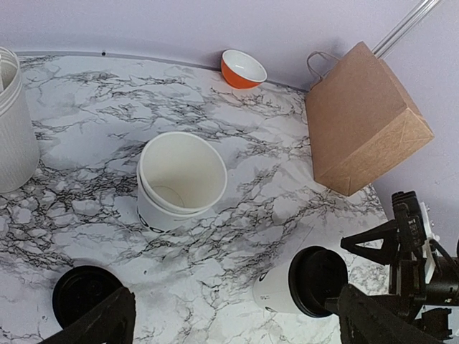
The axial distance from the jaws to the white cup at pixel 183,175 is 20 cm.
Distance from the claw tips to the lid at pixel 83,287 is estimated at 23 cm.
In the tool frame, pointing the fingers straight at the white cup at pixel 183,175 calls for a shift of 6 cm left and 3 cm down.
